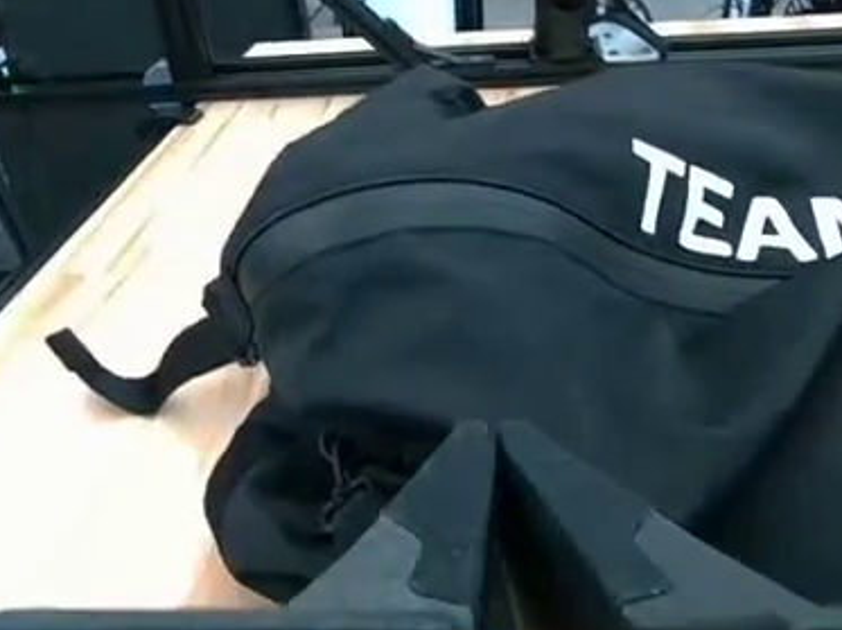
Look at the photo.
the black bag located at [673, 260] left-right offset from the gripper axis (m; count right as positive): 0.083
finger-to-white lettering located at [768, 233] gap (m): 0.223
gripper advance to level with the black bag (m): 0.162
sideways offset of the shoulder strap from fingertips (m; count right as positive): -0.108
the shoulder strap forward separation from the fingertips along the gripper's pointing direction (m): 0.206
